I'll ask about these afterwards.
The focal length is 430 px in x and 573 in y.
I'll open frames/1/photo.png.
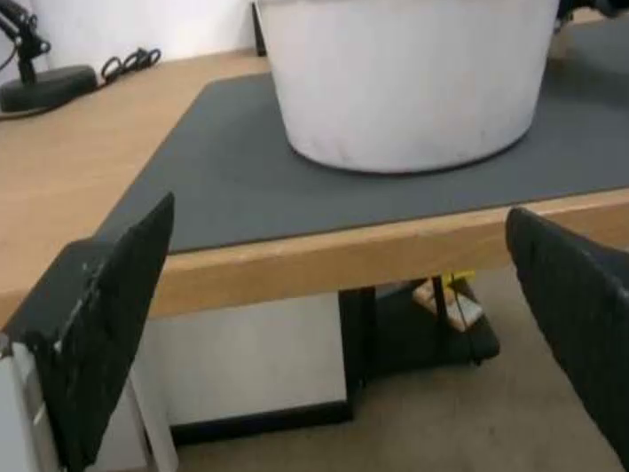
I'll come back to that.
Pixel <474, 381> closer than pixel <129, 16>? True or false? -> false
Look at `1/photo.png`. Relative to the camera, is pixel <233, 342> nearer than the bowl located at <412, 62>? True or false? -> false
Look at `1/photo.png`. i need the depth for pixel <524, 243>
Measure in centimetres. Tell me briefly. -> Pixel <524, 243> lies at roughly 12.0 cm from the camera.
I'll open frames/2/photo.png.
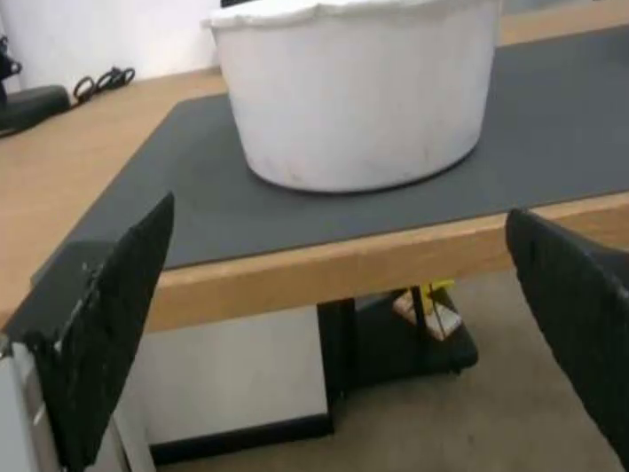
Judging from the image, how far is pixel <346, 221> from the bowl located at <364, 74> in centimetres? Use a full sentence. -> Taking depth into account, pixel <346, 221> and the bowl located at <364, 74> are 6.9 cm apart.
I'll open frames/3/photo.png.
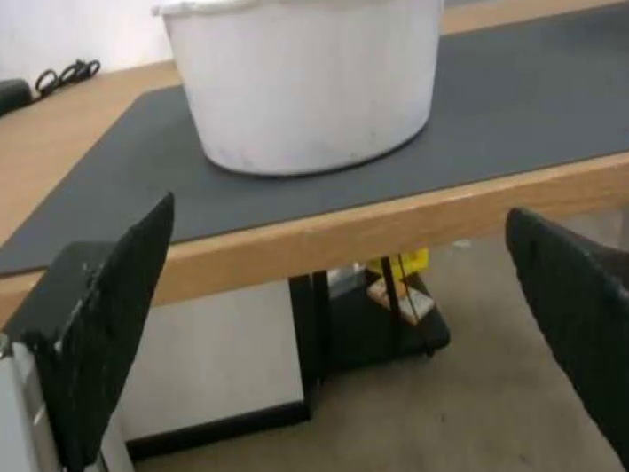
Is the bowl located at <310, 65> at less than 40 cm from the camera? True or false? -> true
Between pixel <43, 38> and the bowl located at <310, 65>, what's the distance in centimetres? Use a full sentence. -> The straight-line distance between pixel <43, 38> and the bowl located at <310, 65> is 76.1 cm.
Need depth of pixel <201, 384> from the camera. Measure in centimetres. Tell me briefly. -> Pixel <201, 384> has a depth from the camera of 112.7 cm.
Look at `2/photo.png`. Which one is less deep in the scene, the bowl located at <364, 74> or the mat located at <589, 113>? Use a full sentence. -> Of the mat located at <589, 113> and the bowl located at <364, 74>, the one nearer the lens is the bowl.
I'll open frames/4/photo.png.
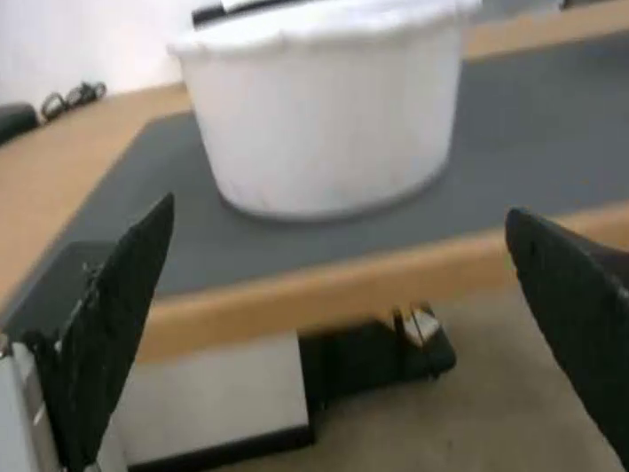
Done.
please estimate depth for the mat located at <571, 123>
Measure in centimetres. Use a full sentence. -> The z-distance from the camera to the mat located at <571, 123> is 38.1 cm.
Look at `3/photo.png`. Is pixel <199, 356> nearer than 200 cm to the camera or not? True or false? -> true
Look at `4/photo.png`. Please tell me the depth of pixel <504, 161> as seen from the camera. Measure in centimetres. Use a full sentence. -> The estimated depth of pixel <504, 161> from the camera is 33.8 cm.
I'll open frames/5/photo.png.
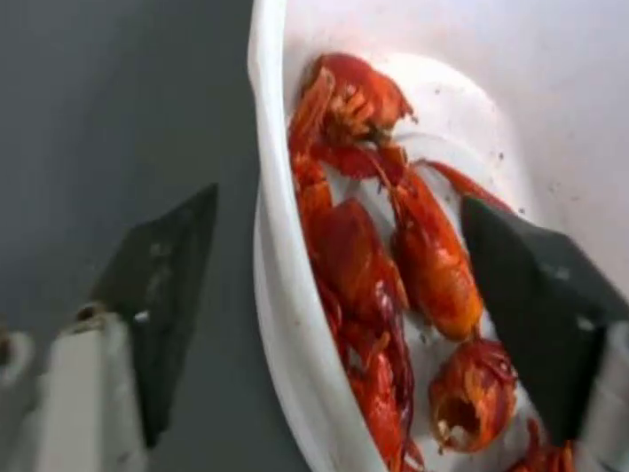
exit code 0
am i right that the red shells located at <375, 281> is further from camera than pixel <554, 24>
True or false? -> false
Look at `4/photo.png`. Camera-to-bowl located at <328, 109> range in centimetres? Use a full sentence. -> The bowl located at <328, 109> appears at a camera distance of 25.9 cm.
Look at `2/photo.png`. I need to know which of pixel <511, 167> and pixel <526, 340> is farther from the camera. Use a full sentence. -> In terms of distance to the camera, between pixel <511, 167> and pixel <526, 340> the larger belongs to pixel <526, 340>.
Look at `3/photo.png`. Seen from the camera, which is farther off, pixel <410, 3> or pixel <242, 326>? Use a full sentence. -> Of the pair pixel <410, 3> and pixel <242, 326>, the one farther out is pixel <242, 326>.
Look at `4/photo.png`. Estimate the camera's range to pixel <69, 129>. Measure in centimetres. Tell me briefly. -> The scene depth at pixel <69, 129> is 64.2 cm.
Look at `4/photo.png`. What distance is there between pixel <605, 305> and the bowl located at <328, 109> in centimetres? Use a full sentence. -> The segment joining pixel <605, 305> and the bowl located at <328, 109> has a length of 19.0 cm.
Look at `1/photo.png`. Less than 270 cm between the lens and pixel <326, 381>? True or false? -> true
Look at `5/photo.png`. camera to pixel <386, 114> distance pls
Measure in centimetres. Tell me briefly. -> Pixel <386, 114> lies at roughly 17.9 cm from the camera.
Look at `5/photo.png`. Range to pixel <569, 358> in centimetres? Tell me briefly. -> Measured from the camera, pixel <569, 358> is 9.3 cm away.
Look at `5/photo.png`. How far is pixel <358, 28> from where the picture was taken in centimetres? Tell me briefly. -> Along the camera's viewing axis, pixel <358, 28> is 18.9 cm out.
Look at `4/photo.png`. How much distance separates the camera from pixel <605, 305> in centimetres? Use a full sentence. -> Relative to the camera, pixel <605, 305> sits at a depth of 8.9 cm.
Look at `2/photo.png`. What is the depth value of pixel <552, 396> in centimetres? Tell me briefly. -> The camera sees pixel <552, 396> at a depth of 121.9 cm.
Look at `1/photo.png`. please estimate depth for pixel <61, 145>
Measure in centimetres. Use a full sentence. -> Seen from the camera, pixel <61, 145> lies at a depth of 47.0 cm.
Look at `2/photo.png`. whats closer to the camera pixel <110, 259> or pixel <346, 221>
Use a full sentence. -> Checking pixel <110, 259> against pixel <346, 221>, the one with less depth is pixel <110, 259>.
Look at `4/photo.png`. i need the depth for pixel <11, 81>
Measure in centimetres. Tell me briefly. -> The camera is separated from pixel <11, 81> by 79.6 cm.
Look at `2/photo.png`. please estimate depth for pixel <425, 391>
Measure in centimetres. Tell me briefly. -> The scene depth at pixel <425, 391> is 127.6 cm.
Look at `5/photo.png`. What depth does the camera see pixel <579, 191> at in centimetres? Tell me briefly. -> From the lens, pixel <579, 191> is about 21.2 cm away.
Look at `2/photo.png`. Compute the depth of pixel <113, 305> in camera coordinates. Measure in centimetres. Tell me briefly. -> The range from the camera to pixel <113, 305> is 9.5 cm.
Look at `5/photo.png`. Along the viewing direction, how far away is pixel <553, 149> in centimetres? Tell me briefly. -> The depth of pixel <553, 149> is 21.6 cm.
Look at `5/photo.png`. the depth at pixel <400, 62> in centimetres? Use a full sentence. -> Seen from the camera, pixel <400, 62> lies at a depth of 20.9 cm.
